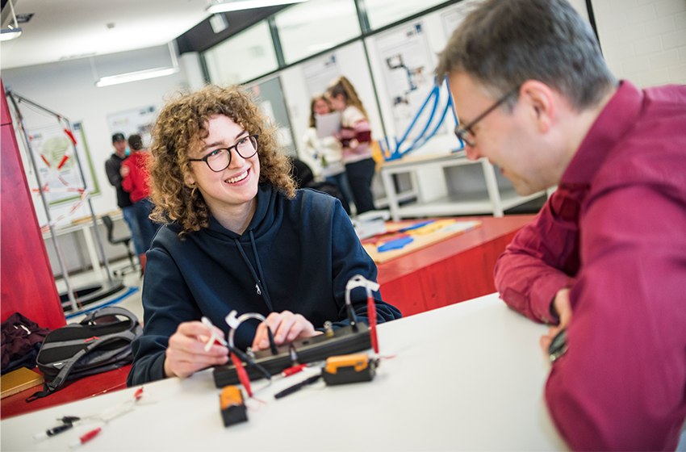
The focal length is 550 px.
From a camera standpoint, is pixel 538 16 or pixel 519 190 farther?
pixel 519 190

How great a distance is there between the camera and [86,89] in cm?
913

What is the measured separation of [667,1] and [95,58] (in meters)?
8.45

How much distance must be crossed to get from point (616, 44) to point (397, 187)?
3.64 meters

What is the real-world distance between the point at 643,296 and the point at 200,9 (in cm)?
804

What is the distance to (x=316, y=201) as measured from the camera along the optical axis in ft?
5.10

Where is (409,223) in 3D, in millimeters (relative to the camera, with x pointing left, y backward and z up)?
(-462, -3805, 20)

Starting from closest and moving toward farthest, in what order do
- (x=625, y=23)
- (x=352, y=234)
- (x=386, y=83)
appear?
(x=352, y=234) → (x=625, y=23) → (x=386, y=83)

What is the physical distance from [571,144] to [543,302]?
317mm

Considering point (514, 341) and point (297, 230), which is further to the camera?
point (297, 230)

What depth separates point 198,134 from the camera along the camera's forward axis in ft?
4.90

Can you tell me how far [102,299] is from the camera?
5.78 meters

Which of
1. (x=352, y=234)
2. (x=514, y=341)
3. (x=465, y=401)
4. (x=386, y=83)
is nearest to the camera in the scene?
(x=465, y=401)

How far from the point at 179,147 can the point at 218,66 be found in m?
8.87

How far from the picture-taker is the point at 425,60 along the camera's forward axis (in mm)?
6219

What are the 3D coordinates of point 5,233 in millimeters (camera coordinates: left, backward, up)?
(1610, -2613, -37)

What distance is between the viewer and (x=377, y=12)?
668cm

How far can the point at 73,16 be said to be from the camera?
6590 millimetres

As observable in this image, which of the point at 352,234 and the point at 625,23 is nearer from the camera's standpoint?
the point at 352,234

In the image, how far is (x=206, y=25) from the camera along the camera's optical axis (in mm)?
9305

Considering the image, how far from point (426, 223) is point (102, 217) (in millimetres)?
4728

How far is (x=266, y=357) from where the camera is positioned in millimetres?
1022

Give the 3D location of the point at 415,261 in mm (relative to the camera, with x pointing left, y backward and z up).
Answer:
(-359, -2725, -174)
